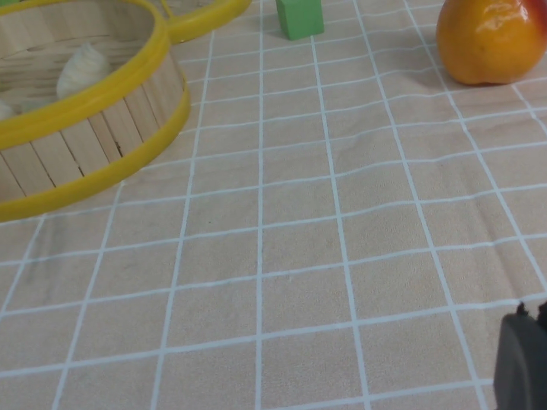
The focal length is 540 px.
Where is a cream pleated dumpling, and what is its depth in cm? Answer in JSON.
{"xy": [86, 69], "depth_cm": 41.2}
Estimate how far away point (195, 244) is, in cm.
32.4
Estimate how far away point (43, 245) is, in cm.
34.0
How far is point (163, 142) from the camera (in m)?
0.401
